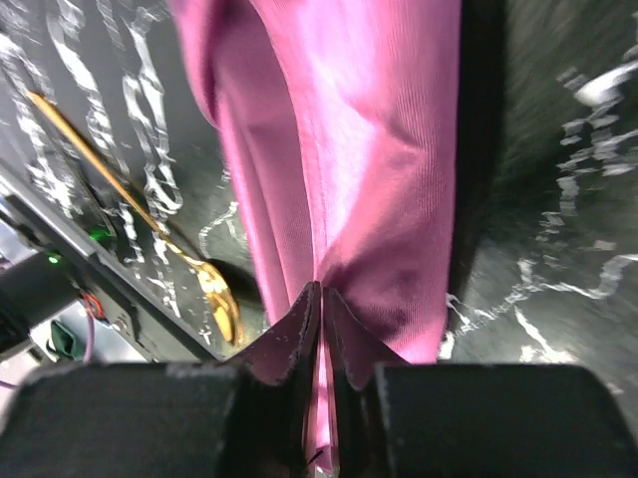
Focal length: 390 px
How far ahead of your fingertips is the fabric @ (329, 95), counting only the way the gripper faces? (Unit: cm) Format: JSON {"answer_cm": 2.8}
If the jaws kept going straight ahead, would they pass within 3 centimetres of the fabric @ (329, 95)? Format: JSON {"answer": false}
